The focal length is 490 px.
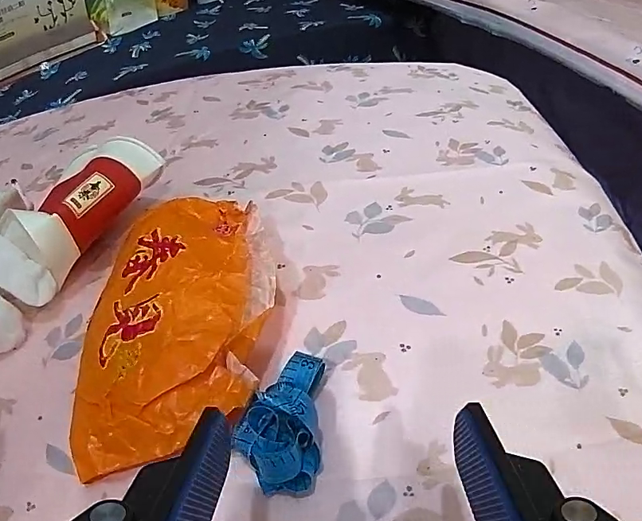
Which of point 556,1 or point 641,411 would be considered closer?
point 641,411

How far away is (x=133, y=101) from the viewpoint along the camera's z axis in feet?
1.339

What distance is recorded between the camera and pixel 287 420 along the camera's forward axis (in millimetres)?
152

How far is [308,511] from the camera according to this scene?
0.147m

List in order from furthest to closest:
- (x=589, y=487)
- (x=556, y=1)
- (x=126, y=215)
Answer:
(x=556, y=1) → (x=126, y=215) → (x=589, y=487)

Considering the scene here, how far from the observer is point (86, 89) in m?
0.555

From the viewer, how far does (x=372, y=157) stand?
0.303 meters

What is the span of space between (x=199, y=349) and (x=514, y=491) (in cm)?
11.4

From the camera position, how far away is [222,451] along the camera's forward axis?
109mm

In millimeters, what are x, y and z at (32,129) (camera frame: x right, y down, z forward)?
(-284, -133, 415)

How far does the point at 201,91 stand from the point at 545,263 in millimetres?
316

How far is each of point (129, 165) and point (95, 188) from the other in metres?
0.025

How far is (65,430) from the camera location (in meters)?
0.174

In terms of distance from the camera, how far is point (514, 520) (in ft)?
0.236

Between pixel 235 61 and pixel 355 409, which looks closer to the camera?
pixel 355 409

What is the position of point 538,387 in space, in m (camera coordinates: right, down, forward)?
(0.084, 0.048, 0.174)

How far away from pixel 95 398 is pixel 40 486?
1.81 inches

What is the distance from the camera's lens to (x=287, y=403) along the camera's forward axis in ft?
0.500

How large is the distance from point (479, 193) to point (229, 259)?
0.150 metres

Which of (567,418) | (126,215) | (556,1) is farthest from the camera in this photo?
(556,1)

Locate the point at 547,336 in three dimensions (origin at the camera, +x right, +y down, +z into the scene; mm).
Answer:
(95, 31, 191)

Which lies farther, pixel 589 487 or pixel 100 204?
pixel 100 204

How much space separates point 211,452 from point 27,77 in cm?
77.3
